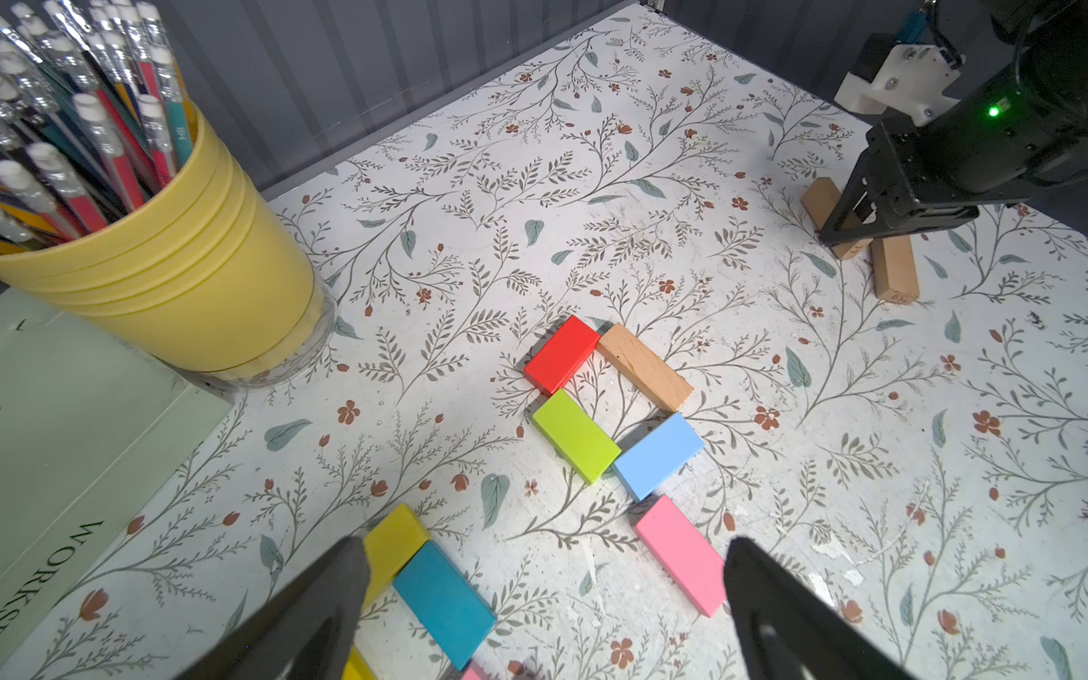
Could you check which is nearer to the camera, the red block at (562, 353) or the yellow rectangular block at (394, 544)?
yellow rectangular block
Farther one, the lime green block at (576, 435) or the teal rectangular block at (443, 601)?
lime green block
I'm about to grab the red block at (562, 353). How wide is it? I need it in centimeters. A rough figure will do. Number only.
3
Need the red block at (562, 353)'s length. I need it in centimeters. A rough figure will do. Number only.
6
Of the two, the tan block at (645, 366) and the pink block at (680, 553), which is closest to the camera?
pink block
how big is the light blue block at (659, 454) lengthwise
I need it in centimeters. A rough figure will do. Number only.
6
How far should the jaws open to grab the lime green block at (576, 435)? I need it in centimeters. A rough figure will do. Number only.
3
